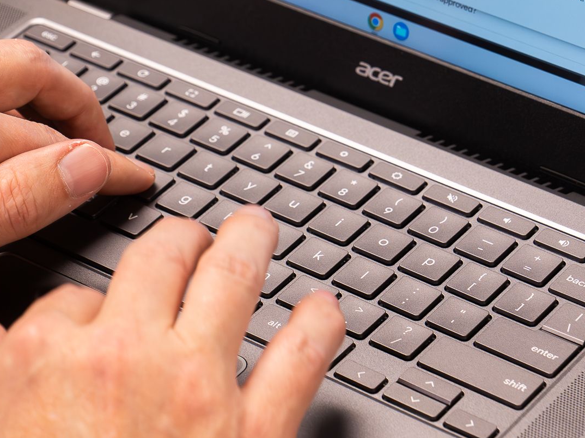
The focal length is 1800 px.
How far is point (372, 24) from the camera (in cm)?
63.8
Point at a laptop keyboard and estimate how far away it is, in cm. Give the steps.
Position in the image: (353, 245)
Edge pixels: (24, 35), (577, 350)
Size in the image = sqrt((577 - 24)^2 + (350 - 35)^2) = 636 px
Real size ≈ 20.5 cm
Depth = focal length * real size / size in the image = 1800 * 20.5 / 636 = 58.0 cm
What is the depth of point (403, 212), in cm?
59.3
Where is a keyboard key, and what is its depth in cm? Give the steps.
Position in the image: (481, 371)
Edge pixels: (424, 351), (536, 393)
Size in the image = sqrt((536 - 424)^2 + (393 - 351)^2) = 120 px
Real size ≈ 3.6 cm
Depth = focal length * real size / size in the image = 1800 * 3.6 / 120 = 54.0 cm
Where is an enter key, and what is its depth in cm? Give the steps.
Position in the image: (526, 346)
Edge pixels: (479, 333), (570, 359)
Size in the image = sqrt((570 - 479)^2 + (359 - 333)^2) = 95 px
Real size ≈ 2.8 cm
Depth = focal length * real size / size in the image = 1800 * 2.8 / 95 = 53.1 cm
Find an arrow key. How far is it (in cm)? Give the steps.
Position in the image: (431, 385)
Edge pixels: (401, 374), (462, 396)
Size in the image = sqrt((462 - 401)^2 + (396 - 374)^2) = 65 px
Real size ≈ 1.9 cm
Depth = focal length * real size / size in the image = 1800 * 1.9 / 65 = 52.6 cm
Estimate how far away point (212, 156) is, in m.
0.621
